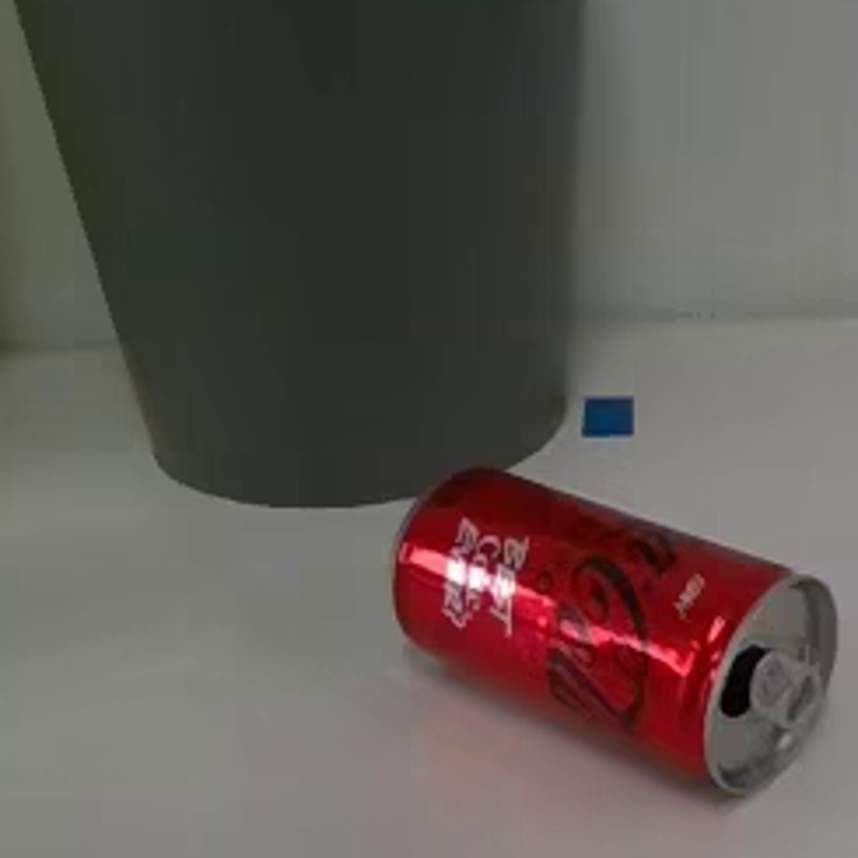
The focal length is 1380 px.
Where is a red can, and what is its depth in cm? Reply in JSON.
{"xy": [611, 625], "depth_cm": 31.3}
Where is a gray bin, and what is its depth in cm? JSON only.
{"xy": [299, 96], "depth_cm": 39.1}
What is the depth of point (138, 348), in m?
0.463
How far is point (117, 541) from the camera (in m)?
0.449
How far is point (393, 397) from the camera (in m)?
0.450
